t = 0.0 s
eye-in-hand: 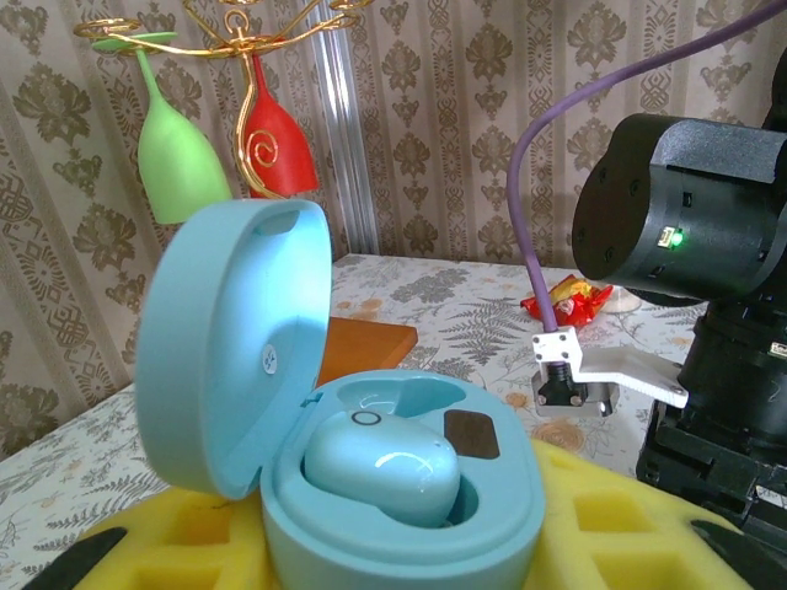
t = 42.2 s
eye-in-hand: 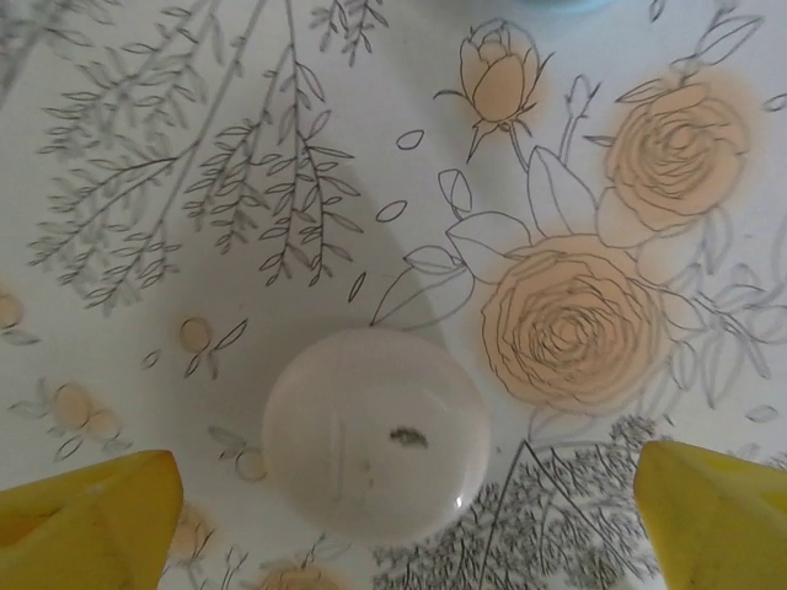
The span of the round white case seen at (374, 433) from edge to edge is 5 cm.
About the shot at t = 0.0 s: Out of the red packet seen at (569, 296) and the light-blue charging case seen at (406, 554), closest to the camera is the light-blue charging case.
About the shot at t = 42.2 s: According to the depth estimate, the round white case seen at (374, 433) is 9 cm from the camera.
